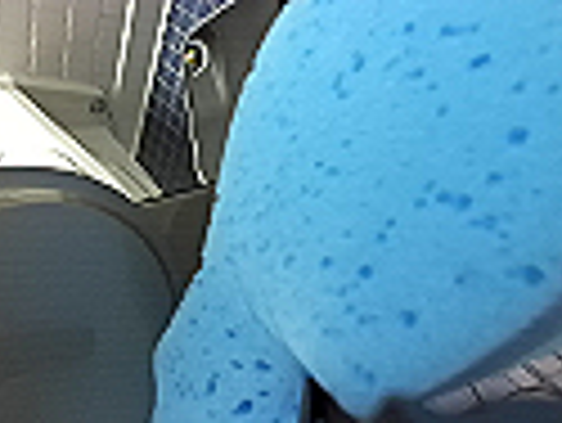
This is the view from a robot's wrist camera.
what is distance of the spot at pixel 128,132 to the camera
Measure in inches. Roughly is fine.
roughly 45in
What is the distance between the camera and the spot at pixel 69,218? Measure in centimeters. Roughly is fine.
roughly 13cm
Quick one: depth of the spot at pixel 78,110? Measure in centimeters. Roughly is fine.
roughly 100cm
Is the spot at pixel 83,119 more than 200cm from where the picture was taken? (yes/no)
no
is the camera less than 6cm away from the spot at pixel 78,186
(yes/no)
no
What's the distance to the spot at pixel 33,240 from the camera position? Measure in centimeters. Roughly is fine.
roughly 13cm
